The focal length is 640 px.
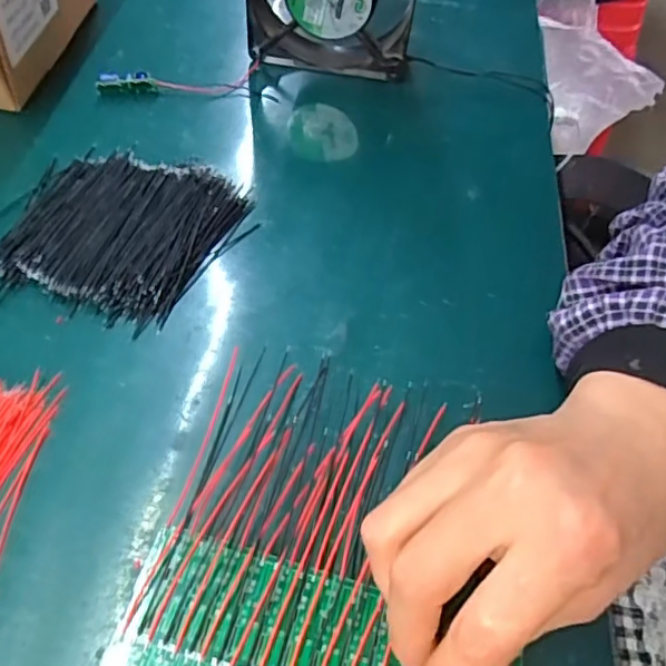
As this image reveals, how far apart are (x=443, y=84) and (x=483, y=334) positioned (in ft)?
0.719

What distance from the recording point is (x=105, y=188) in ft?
1.249

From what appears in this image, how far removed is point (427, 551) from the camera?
216 millimetres

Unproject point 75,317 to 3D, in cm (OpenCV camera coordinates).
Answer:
(-14.0, -0.9, 34.5)

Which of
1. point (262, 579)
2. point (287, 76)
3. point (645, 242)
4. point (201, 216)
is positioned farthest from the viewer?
point (287, 76)

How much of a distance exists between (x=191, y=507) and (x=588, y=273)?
226 millimetres

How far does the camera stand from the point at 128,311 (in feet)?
1.131

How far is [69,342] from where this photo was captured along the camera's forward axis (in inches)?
13.26

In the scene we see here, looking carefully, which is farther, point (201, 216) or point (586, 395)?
point (201, 216)

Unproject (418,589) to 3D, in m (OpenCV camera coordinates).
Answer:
(0.027, 0.082, 0.216)

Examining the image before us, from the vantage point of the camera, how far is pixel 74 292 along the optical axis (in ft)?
1.127

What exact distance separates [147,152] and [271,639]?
29.6 centimetres

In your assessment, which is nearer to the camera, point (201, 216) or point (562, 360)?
point (562, 360)

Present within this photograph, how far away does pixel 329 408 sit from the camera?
1.068ft

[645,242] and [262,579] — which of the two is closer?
[262,579]

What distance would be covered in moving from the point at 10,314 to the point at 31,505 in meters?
0.108

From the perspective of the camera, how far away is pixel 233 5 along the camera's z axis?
20.11 inches

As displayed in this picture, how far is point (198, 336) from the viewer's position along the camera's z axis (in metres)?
0.346

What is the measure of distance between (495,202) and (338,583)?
0.833 feet

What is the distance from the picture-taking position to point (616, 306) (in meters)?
0.305

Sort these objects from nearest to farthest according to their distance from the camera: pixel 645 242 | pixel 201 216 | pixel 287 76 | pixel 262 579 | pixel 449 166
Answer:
1. pixel 262 579
2. pixel 645 242
3. pixel 201 216
4. pixel 449 166
5. pixel 287 76

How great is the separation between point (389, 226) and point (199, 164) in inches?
5.12

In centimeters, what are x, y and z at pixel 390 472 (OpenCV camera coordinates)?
(2.7, 6.5, 30.9)
